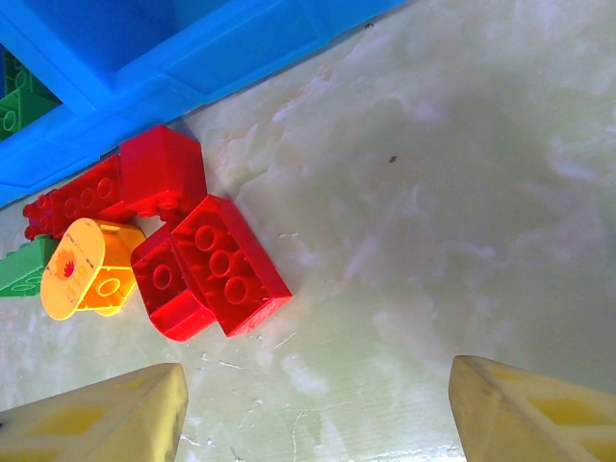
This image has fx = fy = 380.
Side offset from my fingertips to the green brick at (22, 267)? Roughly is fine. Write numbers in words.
seven inches left
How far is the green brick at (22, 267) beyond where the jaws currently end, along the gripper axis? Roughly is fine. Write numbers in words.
five inches
